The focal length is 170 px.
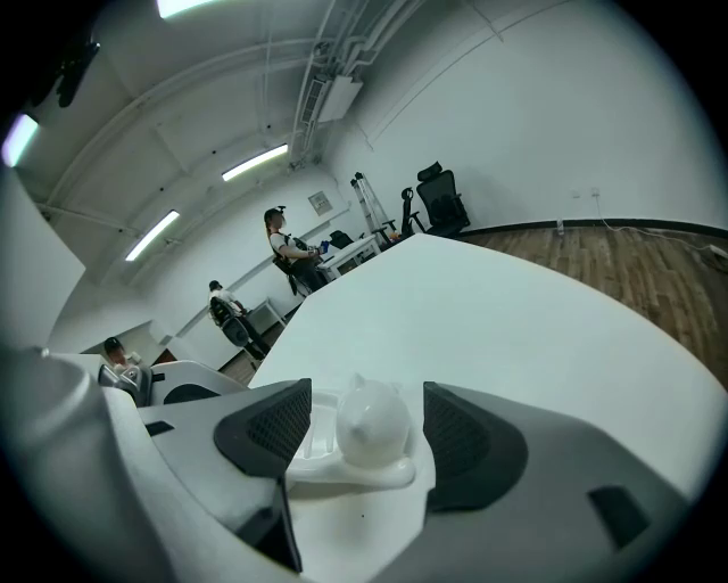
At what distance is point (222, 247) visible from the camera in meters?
3.242

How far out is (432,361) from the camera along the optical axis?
0.834ft

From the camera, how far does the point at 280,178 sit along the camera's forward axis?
361.2 centimetres

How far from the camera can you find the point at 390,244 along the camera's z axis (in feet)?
8.247

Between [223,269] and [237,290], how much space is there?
0.600 metres

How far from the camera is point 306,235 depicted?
13.745 feet

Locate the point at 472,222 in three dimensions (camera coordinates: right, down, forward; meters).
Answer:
(1.629, -1.098, 2.260)

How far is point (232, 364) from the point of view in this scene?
3.229m

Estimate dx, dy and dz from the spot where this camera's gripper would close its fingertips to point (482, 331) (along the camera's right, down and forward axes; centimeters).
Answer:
(19.5, 0.6, 13.5)

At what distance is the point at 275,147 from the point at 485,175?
3.250 metres

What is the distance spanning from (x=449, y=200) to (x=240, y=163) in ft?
10.459

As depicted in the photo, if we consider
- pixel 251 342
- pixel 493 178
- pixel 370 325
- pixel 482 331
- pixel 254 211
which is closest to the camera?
pixel 482 331

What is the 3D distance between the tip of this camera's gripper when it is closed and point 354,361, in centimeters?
26.7

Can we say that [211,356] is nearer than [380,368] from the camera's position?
No

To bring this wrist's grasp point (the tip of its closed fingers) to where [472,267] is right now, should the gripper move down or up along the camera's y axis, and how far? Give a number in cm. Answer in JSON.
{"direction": "up", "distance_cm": 12.3}

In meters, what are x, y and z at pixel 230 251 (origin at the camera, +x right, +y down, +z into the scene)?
(-3.124, -1.017, 3.340)

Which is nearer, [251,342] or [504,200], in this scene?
[504,200]

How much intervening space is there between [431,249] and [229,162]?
4.023 m

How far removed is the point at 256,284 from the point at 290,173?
2925mm

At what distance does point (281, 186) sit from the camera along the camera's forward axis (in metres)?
3.664

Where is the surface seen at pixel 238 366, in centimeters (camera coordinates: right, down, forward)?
(-264.8, 148.5, 297.6)

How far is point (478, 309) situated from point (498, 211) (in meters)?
2.508

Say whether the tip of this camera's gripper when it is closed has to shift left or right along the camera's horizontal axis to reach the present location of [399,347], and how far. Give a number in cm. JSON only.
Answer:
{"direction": "right", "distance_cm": 7.3}

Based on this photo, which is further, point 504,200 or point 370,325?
point 504,200

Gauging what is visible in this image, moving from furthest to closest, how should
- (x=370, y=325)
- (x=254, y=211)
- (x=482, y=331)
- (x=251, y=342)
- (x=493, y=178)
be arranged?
(x=254, y=211)
(x=251, y=342)
(x=493, y=178)
(x=370, y=325)
(x=482, y=331)

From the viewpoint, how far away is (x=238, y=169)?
2.042 metres

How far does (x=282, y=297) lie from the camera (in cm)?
403.3
